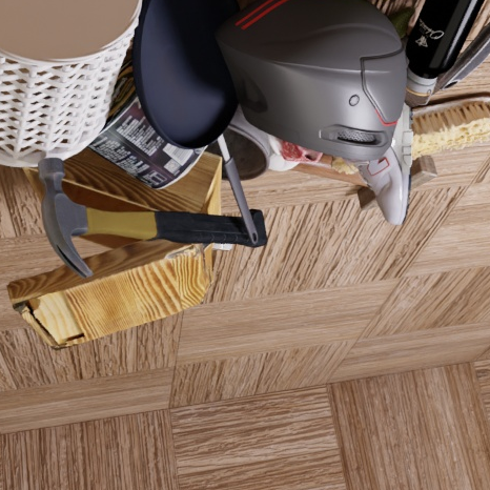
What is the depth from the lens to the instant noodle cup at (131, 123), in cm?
109.6
